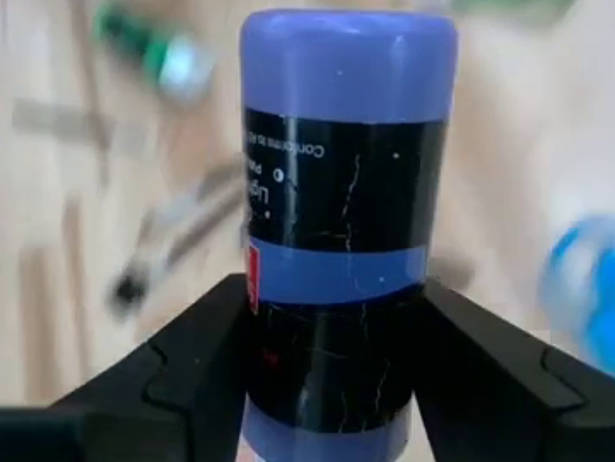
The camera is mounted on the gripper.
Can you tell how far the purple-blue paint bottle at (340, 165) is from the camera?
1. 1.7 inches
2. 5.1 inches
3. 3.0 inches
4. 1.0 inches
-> 3
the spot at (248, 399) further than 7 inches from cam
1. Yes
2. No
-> 2
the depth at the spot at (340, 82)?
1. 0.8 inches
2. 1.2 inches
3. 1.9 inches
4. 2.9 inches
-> 4
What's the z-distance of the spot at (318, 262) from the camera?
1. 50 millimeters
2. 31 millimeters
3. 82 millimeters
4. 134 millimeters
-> 3
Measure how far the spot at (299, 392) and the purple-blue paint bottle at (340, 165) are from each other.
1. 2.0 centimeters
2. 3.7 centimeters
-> 2
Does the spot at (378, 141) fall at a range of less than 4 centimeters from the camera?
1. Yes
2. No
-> 2
